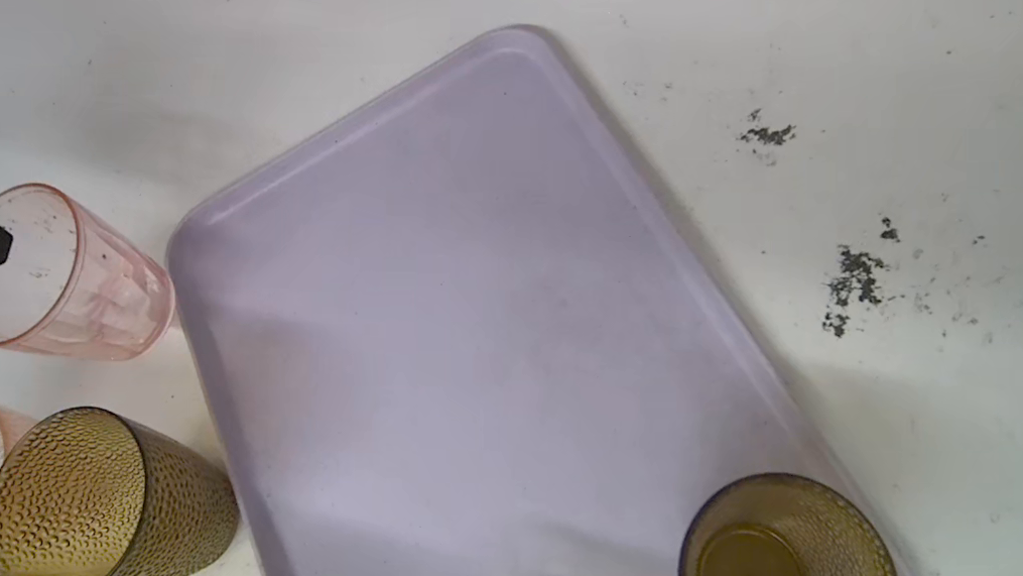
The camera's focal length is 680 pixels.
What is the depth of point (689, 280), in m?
0.36
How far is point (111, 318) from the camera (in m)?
0.35
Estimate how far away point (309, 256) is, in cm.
41.3
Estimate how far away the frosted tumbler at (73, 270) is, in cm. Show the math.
Real span ≈ 6.5 cm
Edge pixels: (35, 351), (98, 219)
Apparent span = √((98 − 35)² + (351 − 219)²) = 146 px
Distance = focal length × real span / apparent span = 680 × 6.5 / 146 = 30.3 cm
